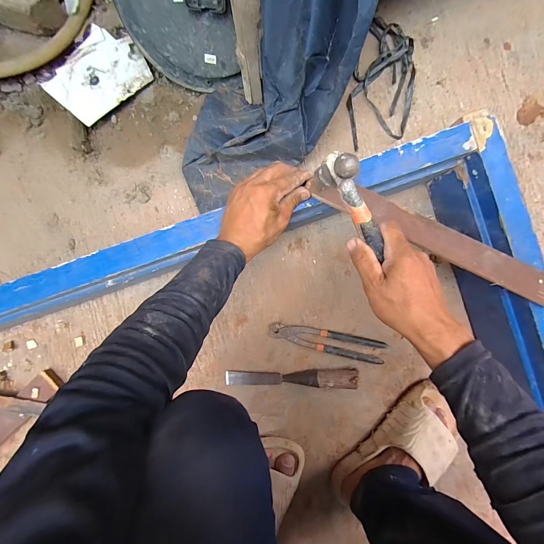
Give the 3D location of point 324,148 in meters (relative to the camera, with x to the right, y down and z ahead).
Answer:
(0.101, -0.237, 0.564)

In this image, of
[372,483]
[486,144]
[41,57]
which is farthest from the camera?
[41,57]

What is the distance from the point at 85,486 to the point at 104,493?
12 mm

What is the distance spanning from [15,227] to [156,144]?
0.32 m

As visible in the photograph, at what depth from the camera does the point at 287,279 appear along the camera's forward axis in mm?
571

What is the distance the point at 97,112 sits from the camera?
0.54m

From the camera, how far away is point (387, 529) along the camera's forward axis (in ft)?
1.40

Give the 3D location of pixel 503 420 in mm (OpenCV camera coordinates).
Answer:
(206, 132, 261)

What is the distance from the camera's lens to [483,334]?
0.54m

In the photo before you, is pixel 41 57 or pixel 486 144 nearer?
pixel 486 144

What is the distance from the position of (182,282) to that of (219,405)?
0.14 metres

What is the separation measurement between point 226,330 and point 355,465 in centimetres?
34.7

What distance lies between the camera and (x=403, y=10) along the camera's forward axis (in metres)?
0.56

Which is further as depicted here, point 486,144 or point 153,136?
point 153,136

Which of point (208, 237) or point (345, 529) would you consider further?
point (345, 529)

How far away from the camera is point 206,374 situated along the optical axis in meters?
0.58

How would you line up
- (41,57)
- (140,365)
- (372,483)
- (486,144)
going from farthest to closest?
(41,57), (372,483), (486,144), (140,365)

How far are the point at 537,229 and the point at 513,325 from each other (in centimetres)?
24.6

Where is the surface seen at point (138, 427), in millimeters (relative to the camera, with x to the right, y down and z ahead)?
(-107, 125, 238)

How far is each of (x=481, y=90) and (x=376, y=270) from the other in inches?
19.90

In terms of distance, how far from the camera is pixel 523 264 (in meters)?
0.41

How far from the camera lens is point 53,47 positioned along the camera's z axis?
526 mm

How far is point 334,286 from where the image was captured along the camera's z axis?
0.58 meters
